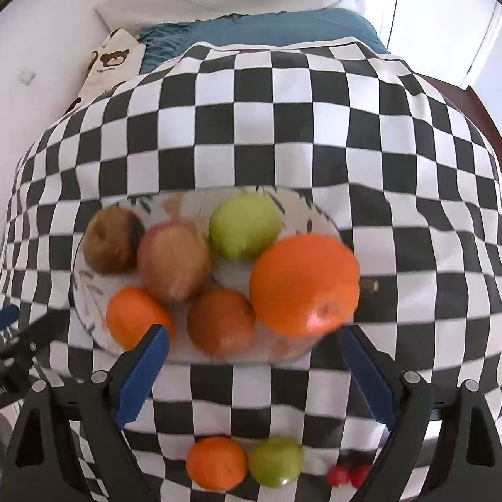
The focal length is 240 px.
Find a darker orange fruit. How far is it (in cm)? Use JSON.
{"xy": [219, 323], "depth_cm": 16.4}
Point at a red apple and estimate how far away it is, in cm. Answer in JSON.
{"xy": [173, 262], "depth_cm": 16.2}
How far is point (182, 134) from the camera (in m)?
0.20
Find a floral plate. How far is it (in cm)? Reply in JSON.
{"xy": [194, 202], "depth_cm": 21.6}
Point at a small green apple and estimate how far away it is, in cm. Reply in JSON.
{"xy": [275, 461], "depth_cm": 16.2}
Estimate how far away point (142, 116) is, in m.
0.19
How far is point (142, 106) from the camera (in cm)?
19.0
